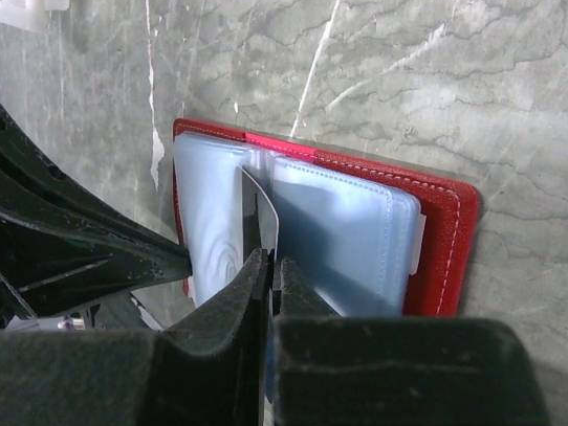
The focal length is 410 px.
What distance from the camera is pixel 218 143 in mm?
181

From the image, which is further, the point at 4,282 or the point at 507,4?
the point at 4,282

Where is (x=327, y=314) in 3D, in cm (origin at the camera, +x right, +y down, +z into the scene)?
(0.9, 2.1, 8.7)

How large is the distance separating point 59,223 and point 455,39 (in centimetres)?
17.5

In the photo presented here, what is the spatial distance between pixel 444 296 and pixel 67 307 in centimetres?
18.4

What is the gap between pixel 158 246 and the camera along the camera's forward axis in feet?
0.697

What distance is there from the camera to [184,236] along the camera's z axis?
0.715 ft

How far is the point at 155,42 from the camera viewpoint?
0.735 ft

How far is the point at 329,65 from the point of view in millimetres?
137

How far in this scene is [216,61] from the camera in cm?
18.6

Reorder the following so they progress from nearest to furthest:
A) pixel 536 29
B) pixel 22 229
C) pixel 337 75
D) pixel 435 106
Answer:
pixel 536 29
pixel 435 106
pixel 337 75
pixel 22 229

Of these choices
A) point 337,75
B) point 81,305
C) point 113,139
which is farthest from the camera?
point 113,139

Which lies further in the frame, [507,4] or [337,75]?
[337,75]

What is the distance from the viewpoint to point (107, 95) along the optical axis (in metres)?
0.291

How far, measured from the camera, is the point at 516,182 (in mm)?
100

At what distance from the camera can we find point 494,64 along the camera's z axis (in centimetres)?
9.9

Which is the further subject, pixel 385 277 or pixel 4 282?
pixel 4 282

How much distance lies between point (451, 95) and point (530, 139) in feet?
0.076

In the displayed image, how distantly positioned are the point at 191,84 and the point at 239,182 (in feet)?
0.218

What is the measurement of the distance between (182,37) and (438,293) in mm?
168

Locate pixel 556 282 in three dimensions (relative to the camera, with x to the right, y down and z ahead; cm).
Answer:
(6.6, 1.7, 9.8)

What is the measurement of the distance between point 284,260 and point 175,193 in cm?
12.7

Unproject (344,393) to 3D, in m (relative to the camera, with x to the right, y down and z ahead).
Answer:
(0.004, 0.013, 0.030)
